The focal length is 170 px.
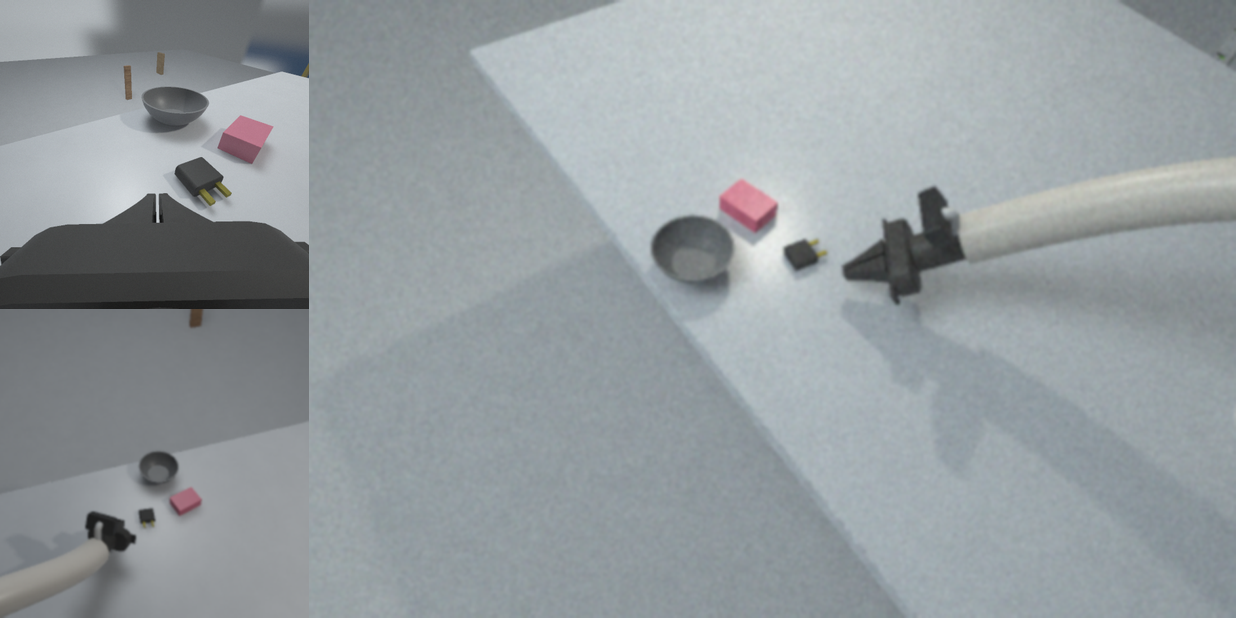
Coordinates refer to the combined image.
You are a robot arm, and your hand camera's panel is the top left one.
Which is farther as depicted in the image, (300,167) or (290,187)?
(300,167)

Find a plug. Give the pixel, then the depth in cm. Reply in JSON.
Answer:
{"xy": [201, 179], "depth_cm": 17.4}

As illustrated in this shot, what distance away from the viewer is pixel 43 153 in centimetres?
21.8

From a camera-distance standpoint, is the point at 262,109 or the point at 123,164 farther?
the point at 262,109

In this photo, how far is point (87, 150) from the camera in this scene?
227 mm

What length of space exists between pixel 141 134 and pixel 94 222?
0.483 feet

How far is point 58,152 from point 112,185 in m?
0.093

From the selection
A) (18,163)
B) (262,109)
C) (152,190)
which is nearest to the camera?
(152,190)

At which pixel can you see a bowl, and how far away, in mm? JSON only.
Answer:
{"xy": [174, 104], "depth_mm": 328}

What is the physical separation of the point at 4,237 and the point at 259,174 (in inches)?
10.34

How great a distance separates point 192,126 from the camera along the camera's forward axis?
288 mm

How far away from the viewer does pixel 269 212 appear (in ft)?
0.549

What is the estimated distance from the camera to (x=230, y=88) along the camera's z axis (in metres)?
0.451

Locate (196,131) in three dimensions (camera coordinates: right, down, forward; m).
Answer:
(0.068, -0.039, 0.278)

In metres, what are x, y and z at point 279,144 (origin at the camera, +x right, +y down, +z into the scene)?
(0.192, -0.014, 0.259)

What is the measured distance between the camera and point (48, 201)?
16.5 centimetres

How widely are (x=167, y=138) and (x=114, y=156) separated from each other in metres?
0.085

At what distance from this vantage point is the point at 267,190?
189 millimetres

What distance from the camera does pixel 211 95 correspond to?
0.403 meters

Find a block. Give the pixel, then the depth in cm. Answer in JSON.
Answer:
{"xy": [244, 138], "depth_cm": 21.7}
